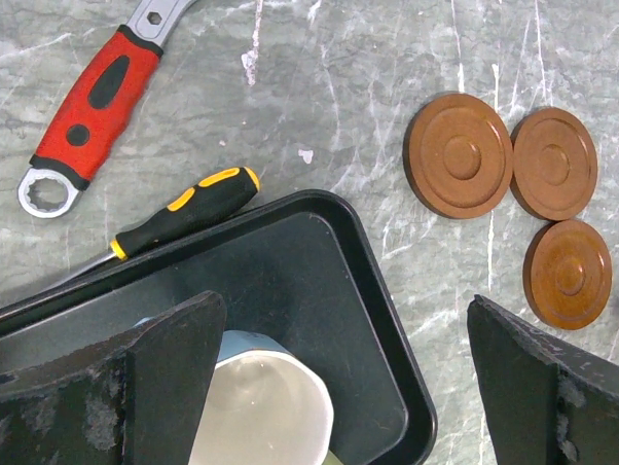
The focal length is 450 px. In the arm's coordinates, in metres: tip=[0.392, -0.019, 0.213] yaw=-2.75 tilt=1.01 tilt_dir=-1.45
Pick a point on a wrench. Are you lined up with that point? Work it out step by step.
Wrench: at (92, 118)
Spot straight below the gripper: (252, 288)
Error right in the picture ≈ -0.106 m
Error up in the picture ≈ 0.108 m
Picture right, in the arm's axes = (cos(yaw), sin(yaw)) = (cos(-2.75), sin(-2.75)) = (-0.924, -0.382)
Picture up, in the arm's axes = (-sin(yaw), cos(yaw)) = (0.382, -0.924)
Move = error right × picture right + error up × picture up = -0.106 × (-0.924, -0.382) + 0.108 × (0.382, -0.924) = (0.139, -0.059) m
Goal = tip + move = (0.392, -0.019) + (0.139, -0.059) = (0.531, -0.078) m
Distance to move = √(0.139² + (-0.059)²) = 0.151 m
Lined up (within 0.02 m)? 0.151 ≥ 0.02, so no
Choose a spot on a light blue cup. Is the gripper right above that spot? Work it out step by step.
Light blue cup: at (261, 442)
Spot straight below the gripper: (252, 288)
Error right in the picture ≈ -0.003 m
Error up in the picture ≈ -0.089 m
Picture right, in the arm's axes = (cos(yaw), sin(yaw)) = (cos(-2.75), sin(-2.75)) = (-0.924, -0.382)
Picture up, in the arm's axes = (-sin(yaw), cos(yaw)) = (0.382, -0.924)
Move = error right × picture right + error up × picture up = -0.003 × (-0.924, -0.382) + (-0.089) × (0.382, -0.924) = (-0.031, 0.083) m
Goal = tip + move = (0.392, -0.019) + (-0.031, 0.083) = (0.361, 0.064) m
Distance to move = √((-0.031)² + 0.083²) = 0.089 m
Lined up (within 0.02 m)? 0.089 ≥ 0.02, so no
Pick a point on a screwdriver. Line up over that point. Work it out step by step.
Screwdriver: at (222, 192)
Spot straight below the gripper: (252, 288)
Error right in the picture ≈ -0.025 m
Error up in the picture ≈ 0.065 m
Picture right, in the arm's axes = (cos(yaw), sin(yaw)) = (cos(-2.75), sin(-2.75)) = (-0.924, -0.382)
Picture up, in the arm's axes = (-sin(yaw), cos(yaw)) = (0.382, -0.924)
Move = error right × picture right + error up × picture up = -0.025 × (-0.924, -0.382) + 0.065 × (0.382, -0.924) = (0.048, -0.051) m
Goal = tip + move = (0.392, -0.019) + (0.048, -0.051) = (0.440, -0.070) m
Distance to move = √(0.048² + (-0.051)²) = 0.070 m
Already lined up (within 0.02 m)? 0.070 ≥ 0.02, so no
